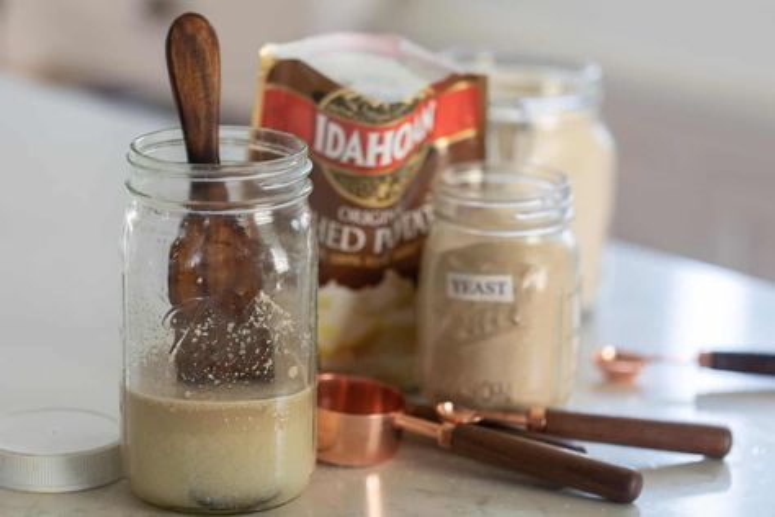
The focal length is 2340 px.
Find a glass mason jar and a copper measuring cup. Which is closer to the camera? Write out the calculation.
Glass mason jar: pixel (555, 138), depth ≈ 142.3 cm
Copper measuring cup: pixel (383, 422), depth ≈ 120.1 cm
Compare the depths: 120.1 < 142.3
Closer to the camera: copper measuring cup
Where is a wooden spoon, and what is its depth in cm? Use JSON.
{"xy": [210, 236], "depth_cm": 112.7}
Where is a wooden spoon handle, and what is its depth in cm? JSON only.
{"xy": [548, 463], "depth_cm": 116.9}
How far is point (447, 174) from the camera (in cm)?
130.8
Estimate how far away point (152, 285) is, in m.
1.14
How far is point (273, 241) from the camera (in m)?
1.14
